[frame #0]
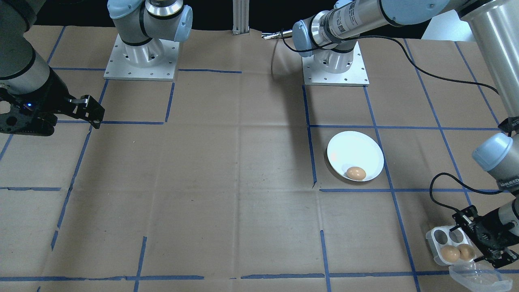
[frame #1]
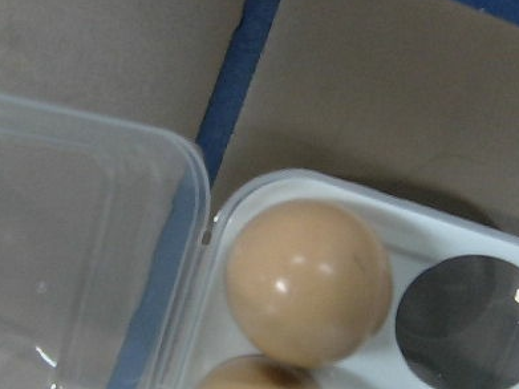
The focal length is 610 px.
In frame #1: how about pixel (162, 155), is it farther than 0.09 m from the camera yes
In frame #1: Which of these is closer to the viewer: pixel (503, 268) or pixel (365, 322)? pixel (365, 322)
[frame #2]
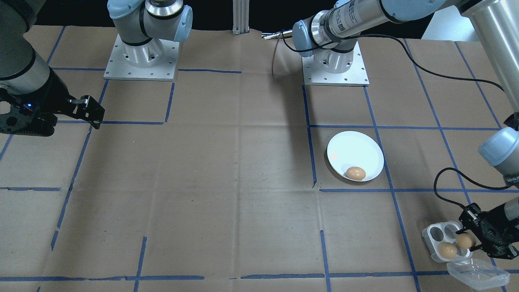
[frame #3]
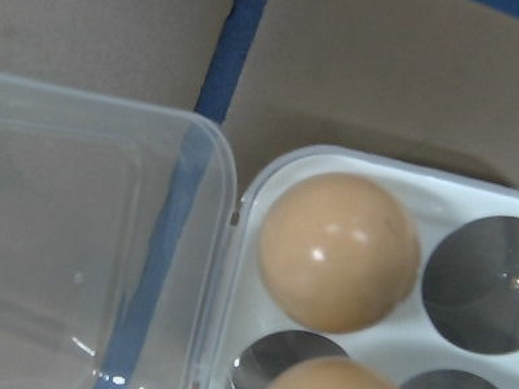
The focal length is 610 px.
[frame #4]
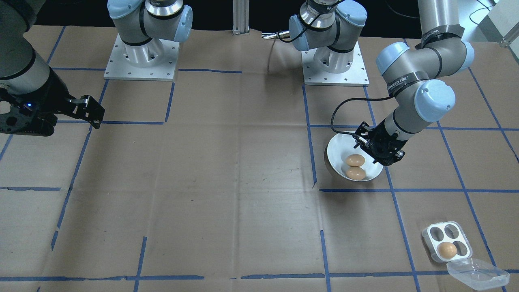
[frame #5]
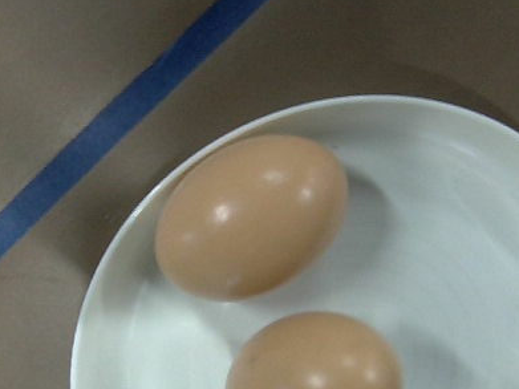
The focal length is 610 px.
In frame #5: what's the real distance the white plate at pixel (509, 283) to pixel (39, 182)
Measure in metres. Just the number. 0.157
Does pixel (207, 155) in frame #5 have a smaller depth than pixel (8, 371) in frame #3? yes
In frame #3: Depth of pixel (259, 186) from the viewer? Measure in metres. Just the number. 0.174
